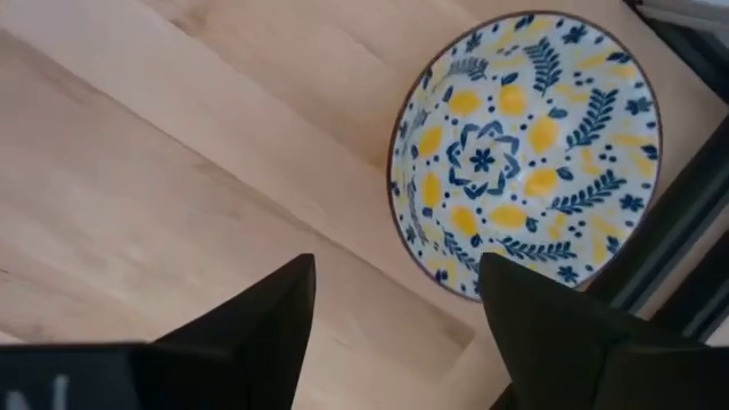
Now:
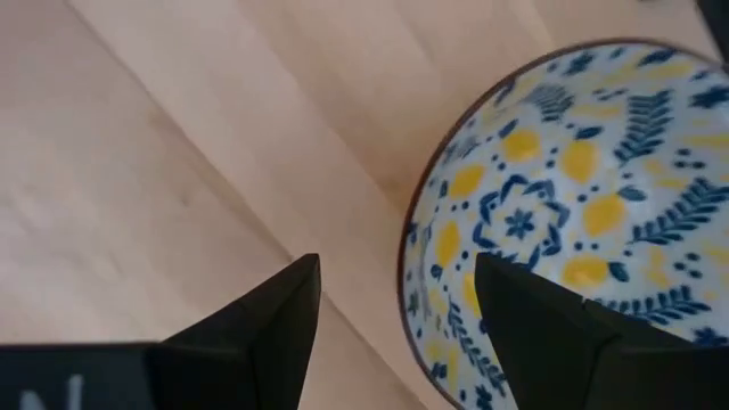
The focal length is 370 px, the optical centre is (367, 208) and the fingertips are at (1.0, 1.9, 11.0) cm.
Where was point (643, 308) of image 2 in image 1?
[586, 195]
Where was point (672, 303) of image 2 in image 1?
[604, 185]
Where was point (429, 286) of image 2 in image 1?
[423, 223]
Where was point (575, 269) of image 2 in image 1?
[534, 181]
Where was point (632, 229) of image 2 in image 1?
[566, 139]
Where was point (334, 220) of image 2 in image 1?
[339, 195]
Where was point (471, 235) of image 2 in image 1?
[447, 179]
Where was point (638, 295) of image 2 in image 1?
[582, 187]
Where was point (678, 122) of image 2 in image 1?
[564, 55]
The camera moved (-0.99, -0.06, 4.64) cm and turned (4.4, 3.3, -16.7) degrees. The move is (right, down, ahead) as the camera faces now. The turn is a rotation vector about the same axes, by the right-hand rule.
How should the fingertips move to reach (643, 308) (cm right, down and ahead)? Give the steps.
Match in image 1: (586, 195)
Lens distortion: small
Corrected for the turn = (586, 195) rotated by (-4.4, -3.3, 16.7) degrees = (550, 282)
Shift in x = 550 - 643 = -93 px
Pixels from centre = 550 - 367 = 183 px
Depth = (focal length * move right - pixels from centre * move ahead) / shift = (370 * (-0.99) - 183 * 4.64) / (-93) = (-366.3 - 849.12) / (-93) = -1215.42 / (-93) = 13.1 cm
Right of the camera = (x - centre x) * depth / focal length = (643 - 367) * 13.1 / 370 = 9.8 cm
Down from the camera = (y - centre y) * depth / focal length = (308 - 208) * 13.1 / 370 = 3.5 cm
From the fingertips = (right, down, depth) - fingertips = (9.8, 3.5, 13.1) - (1.0, 1.9, 11.0) = (8.8, 1.6, 2.1) cm
Between the fingers? no
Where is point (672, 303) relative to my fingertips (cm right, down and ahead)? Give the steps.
Match in image 1: (604, 185)
Lens distortion: small
Corrected for the turn = (604, 185) rotated by (-4.4, -3.3, 16.7) degrees = (569, 277)
Shift in x = 569 - 672 = -103 px
Pixels from centre = 569 - 367 = 202 px
Depth = (focal length * move right - pixels from centre * move ahead) / shift = (370 * (-0.99) - 202 * 4.64) / (-103) = (-366.3 - 937.28) / (-103) = -1303.58 / (-103) = 12.7 cm
Right of the camera = (x - centre x) * depth / focal length = (672 - 367) * 12.7 / 370 = 10.5 cm
Down from the camera = (y - centre y) * depth / focal length = (303 - 208) * 12.7 / 370 = 3.3 cm
From the fingertips = (right, down, depth) - fingertips = (10.5, 3.3, 12.7) - (1.0, 1.9, 11.0) = (9.5, 1.4, 1.7) cm
Between the fingers? no
